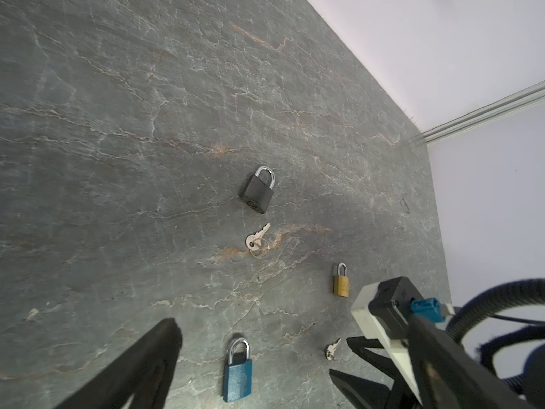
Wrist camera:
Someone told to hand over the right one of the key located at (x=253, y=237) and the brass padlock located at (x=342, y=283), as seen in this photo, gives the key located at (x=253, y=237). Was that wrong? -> yes
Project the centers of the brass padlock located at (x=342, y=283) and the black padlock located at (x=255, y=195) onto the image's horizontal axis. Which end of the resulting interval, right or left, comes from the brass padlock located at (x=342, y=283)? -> right
